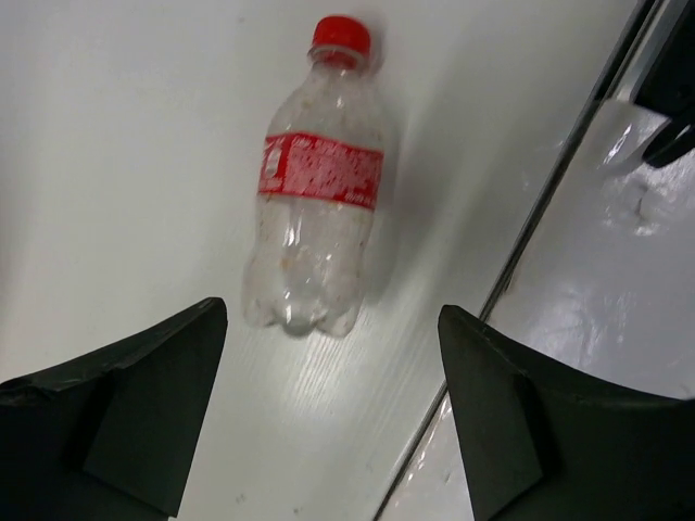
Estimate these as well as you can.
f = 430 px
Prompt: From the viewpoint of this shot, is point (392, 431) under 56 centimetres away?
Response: yes

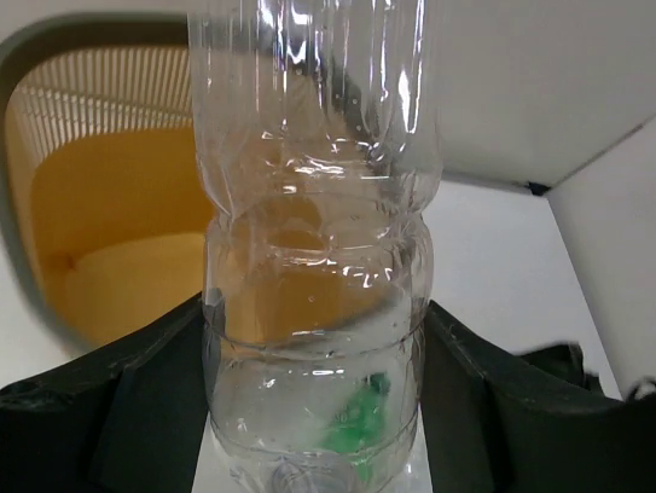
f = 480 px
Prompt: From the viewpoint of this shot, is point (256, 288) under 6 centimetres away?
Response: no

